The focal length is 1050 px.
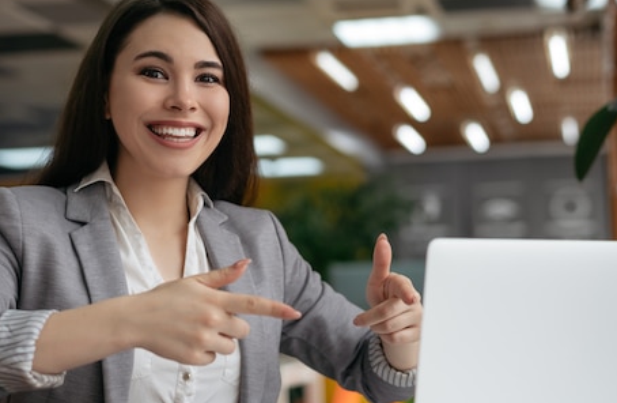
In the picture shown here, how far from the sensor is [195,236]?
1.93m

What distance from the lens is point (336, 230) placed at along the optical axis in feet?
37.2

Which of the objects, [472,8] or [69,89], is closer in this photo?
[69,89]

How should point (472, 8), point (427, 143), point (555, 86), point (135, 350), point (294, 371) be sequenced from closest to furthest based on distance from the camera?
point (135, 350), point (294, 371), point (472, 8), point (555, 86), point (427, 143)

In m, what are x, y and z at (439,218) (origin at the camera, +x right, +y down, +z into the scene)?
(2.18, 0.28, 17.39)

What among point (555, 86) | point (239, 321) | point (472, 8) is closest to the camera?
point (239, 321)

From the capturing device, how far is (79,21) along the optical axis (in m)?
7.77

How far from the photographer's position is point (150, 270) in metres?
1.83

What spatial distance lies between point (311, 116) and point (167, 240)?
10.3 m

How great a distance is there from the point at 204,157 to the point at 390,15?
6611 mm

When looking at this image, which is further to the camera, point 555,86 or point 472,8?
point 555,86

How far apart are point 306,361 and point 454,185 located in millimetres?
15558

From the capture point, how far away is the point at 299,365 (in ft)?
17.7

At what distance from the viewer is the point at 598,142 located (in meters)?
2.46

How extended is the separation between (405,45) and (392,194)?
395cm

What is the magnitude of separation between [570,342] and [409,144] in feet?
50.5

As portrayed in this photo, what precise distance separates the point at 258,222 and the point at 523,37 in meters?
7.86

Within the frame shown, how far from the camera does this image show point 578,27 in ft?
30.1

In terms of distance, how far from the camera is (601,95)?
12333mm

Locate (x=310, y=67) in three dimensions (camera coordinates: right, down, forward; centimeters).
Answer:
(2, -134, 1052)

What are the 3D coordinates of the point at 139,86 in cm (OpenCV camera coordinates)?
(-29, -20, 180)

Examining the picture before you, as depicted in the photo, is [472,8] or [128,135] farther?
[472,8]

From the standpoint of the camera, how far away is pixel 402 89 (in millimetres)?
11709
